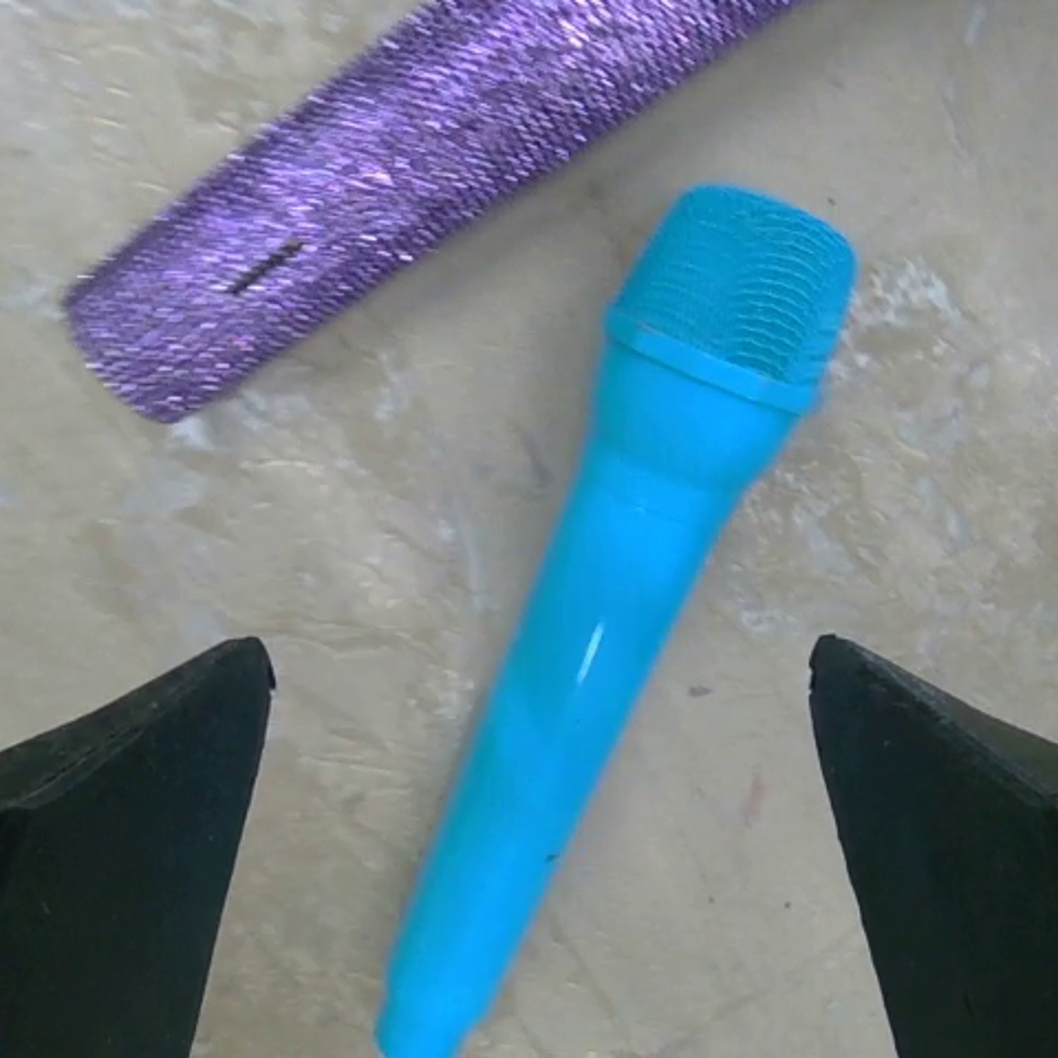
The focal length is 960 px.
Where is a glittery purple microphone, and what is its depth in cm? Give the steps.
Pixel: (497, 82)
Edge pixels: (359, 57), (470, 222)
Span in pixels = √((470 − 359)² + (222 − 57)²) = 199 px
Actual span ≈ 3.7 cm
Distance = focal length × actual span / span in pixels = 960 × 3.7 / 199 = 17.8 cm
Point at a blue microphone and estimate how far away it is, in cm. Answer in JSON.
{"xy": [724, 318], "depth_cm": 18.0}
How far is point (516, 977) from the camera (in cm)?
27.8
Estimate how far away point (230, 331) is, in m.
0.196
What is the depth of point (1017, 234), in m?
0.217
